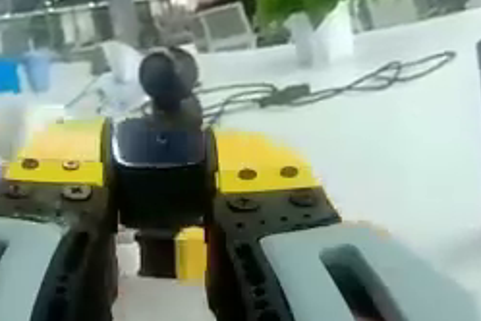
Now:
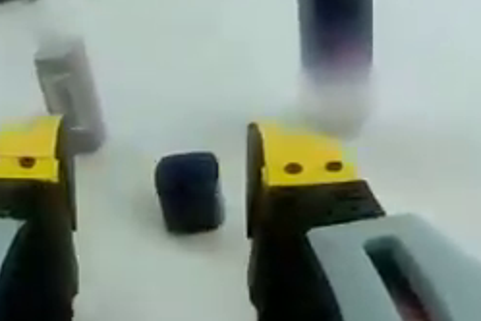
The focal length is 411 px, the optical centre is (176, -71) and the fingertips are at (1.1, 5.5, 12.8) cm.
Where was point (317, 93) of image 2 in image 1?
out of view
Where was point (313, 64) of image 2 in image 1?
out of view
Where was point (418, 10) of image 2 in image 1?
out of view
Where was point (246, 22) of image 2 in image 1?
[426, 145]
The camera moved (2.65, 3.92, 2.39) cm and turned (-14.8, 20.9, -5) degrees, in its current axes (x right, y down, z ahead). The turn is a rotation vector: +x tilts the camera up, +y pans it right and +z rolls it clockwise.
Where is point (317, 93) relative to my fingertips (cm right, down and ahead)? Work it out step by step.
Match in image 1: out of view, so can't triangulate
Depth by eye: about 17.6 cm
Right of the camera: about 6.7 cm
Down from the camera: about 7.8 cm
From the fingertips = (right, down, depth) - fingertips = (6.7, 7.8, 17.6) - (1.1, 5.5, 12.8) = (5.6, 2.3, 4.8) cm
Between the fingers? no
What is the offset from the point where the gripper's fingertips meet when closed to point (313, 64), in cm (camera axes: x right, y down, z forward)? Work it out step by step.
Match in image 1: out of view, so can't triangulate
Depth by eye: about 17.5 cm
Right of the camera: about 6.4 cm
Down from the camera: about 6.2 cm
From the fingertips = (right, down, depth) - fingertips = (6.4, 6.2, 17.5) - (1.1, 5.5, 12.8) = (5.3, 0.7, 4.7) cm
Between the fingers? no
